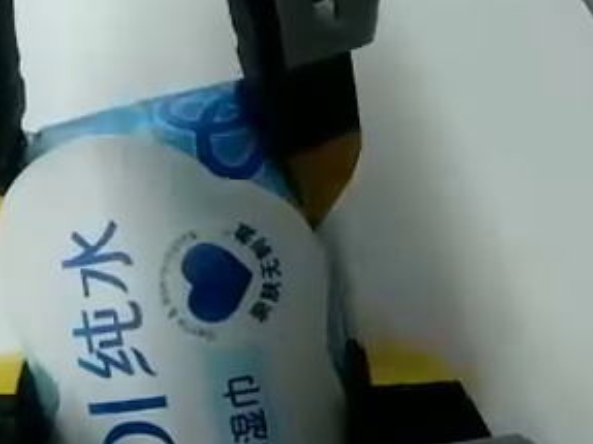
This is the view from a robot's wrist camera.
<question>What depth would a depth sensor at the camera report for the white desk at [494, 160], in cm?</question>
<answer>19.1 cm</answer>
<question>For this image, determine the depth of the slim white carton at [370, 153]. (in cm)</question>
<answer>I don't see a slim white carton.</answer>
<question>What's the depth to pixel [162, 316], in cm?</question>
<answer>8.5 cm</answer>
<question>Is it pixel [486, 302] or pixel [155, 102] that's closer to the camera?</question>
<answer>Pixel [155, 102]</answer>
